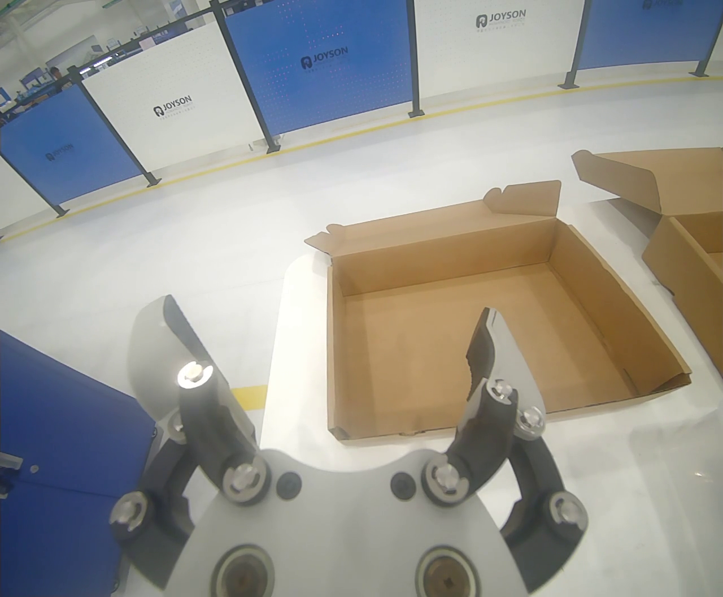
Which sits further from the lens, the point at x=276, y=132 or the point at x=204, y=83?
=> The point at x=276, y=132.
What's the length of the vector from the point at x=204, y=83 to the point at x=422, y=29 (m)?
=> Approx. 1.95 m.
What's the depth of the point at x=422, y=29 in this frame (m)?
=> Approx. 2.07 m.
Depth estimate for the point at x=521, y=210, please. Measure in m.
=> Approx. 0.43 m.
